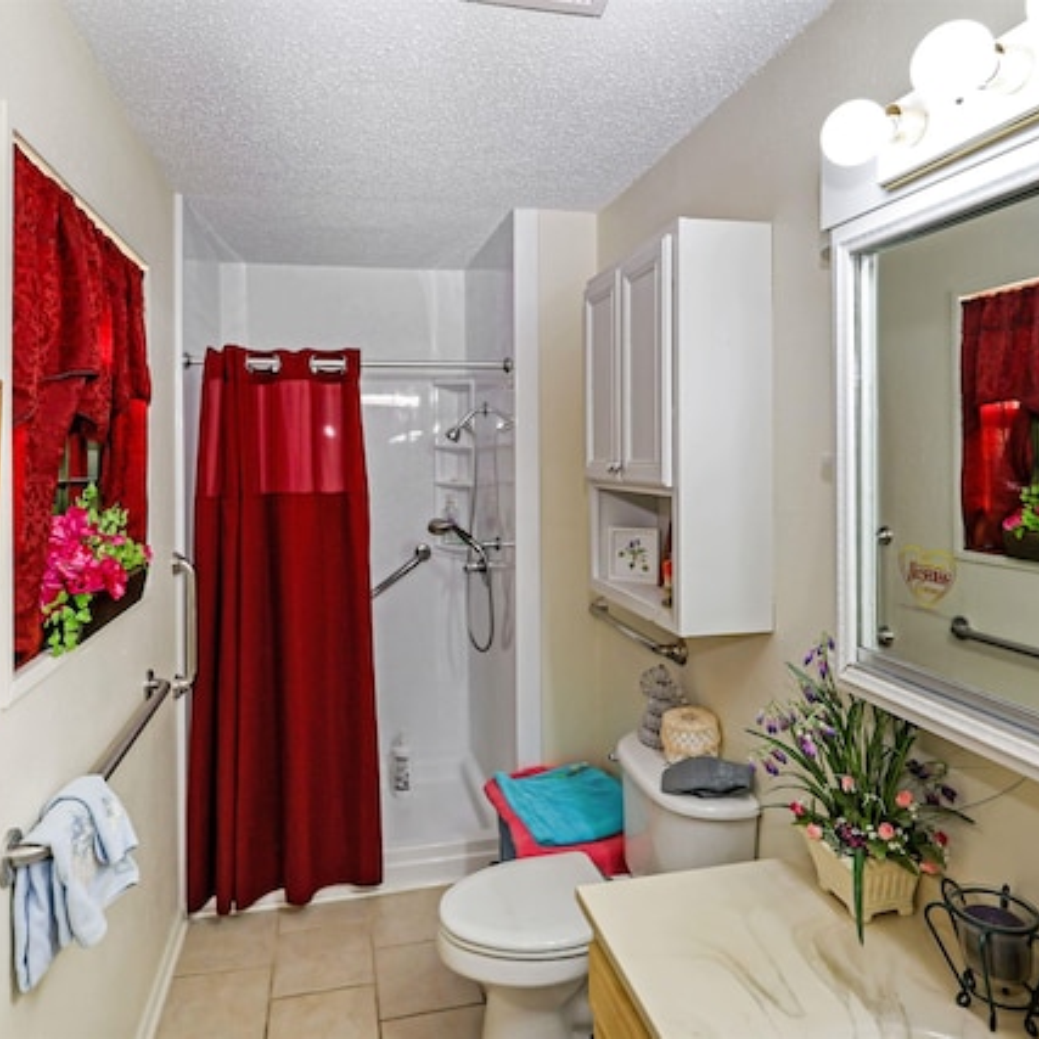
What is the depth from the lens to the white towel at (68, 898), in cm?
127.1
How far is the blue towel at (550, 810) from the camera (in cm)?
233.1
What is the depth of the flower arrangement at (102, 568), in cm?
142.7
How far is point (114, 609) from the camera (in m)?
1.633
